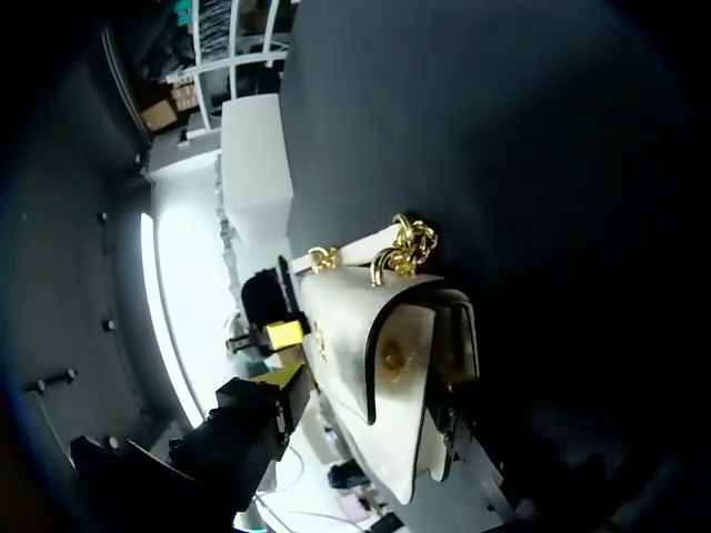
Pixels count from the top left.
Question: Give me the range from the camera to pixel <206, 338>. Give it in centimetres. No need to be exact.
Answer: approx. 221 cm

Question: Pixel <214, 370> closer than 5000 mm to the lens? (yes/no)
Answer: yes

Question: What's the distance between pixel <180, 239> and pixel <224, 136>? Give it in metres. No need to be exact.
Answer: approx. 2.71 m

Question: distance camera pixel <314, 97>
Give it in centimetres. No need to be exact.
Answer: approx. 21 cm

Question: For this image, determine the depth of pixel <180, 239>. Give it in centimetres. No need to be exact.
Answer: approx. 221 cm

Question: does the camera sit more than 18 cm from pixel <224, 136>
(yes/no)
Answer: yes

